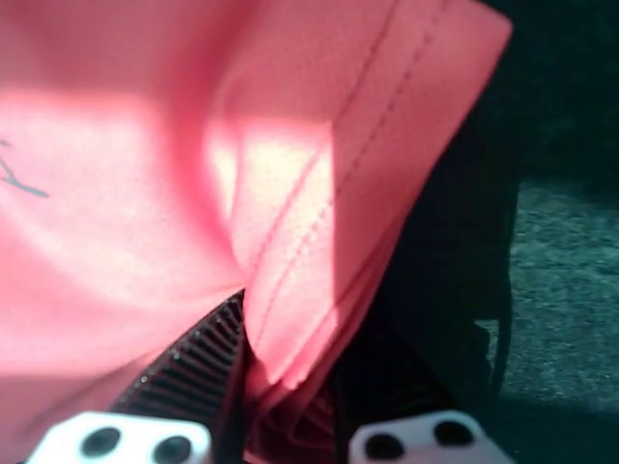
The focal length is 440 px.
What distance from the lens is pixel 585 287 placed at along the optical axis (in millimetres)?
127

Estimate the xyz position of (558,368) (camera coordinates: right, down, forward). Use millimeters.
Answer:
(82, 46, 143)

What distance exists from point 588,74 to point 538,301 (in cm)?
6.5

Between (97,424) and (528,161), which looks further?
(528,161)

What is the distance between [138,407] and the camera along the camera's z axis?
8.4cm

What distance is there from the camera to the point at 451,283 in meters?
0.130

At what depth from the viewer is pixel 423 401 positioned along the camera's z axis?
3.35 inches

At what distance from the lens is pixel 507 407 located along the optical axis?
0.502 ft

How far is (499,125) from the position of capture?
4.19 inches

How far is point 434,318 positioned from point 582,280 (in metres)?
0.042

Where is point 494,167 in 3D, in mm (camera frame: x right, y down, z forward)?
(48, -15, 111)

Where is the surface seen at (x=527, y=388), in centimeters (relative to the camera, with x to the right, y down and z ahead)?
(7.5, 5.4, 14.8)

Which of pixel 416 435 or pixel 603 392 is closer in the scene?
pixel 416 435

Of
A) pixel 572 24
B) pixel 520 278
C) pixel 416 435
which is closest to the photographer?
pixel 416 435

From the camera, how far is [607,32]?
9.5 centimetres

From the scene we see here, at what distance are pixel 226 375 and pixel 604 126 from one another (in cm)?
10.4

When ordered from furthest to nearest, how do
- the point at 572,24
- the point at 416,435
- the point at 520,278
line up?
the point at 520,278
the point at 572,24
the point at 416,435

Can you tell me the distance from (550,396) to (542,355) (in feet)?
0.068

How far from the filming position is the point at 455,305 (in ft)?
0.438

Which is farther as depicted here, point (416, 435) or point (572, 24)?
point (572, 24)

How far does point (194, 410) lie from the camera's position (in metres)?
0.085

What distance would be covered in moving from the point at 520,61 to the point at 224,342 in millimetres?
93

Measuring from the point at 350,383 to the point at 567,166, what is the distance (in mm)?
76
